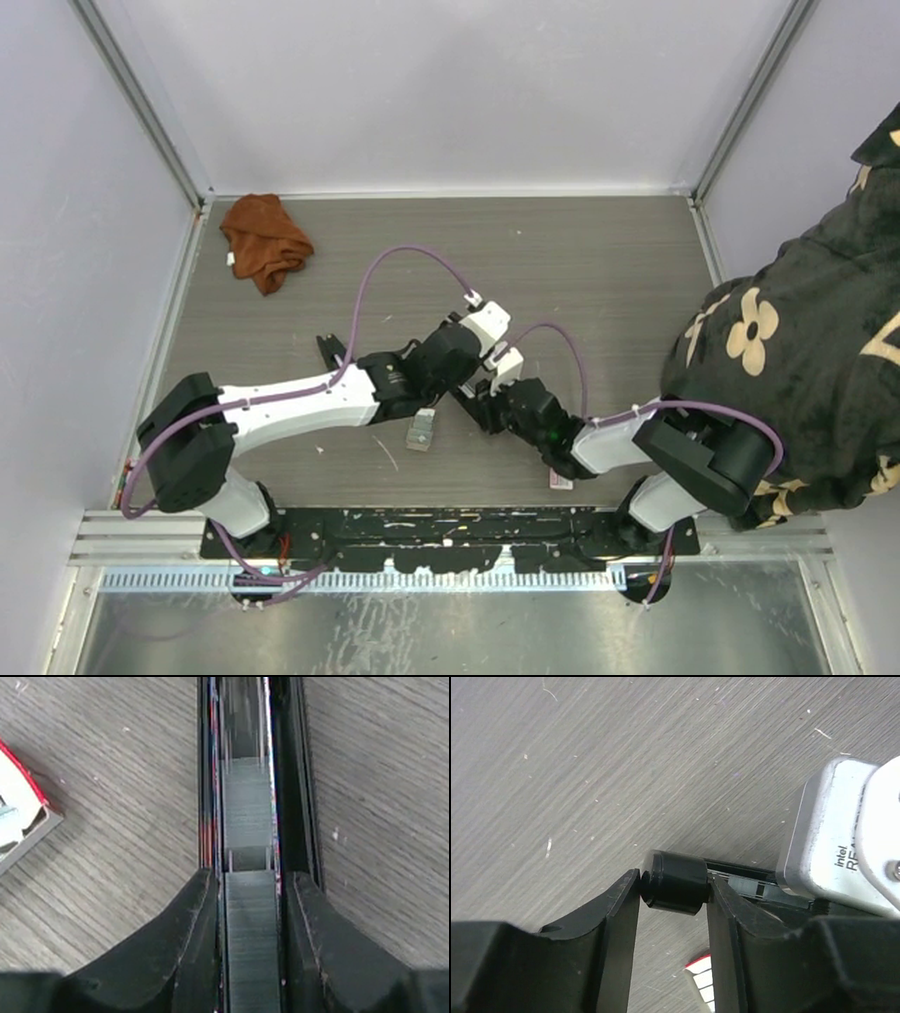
- Say whether the black stapler located at [249, 680] sits closer to the lens than the spot at [113, 796] does.
- Yep.
- How far off is the staple strip located at [252, 942] from whoever took this picture? Give it in inches.
- 5.2 inches.
- distance from camera to the spot at [73, 826]? Give it in inches.
- 7.1 inches.
- Determine whether the spot at [324, 913] is positioned farther from the camera than the spot at [307, 749].
- Nope.
- In this picture, how far from the camera is the spot at [395, 724]? Give it in inches.
- 6.4 inches.
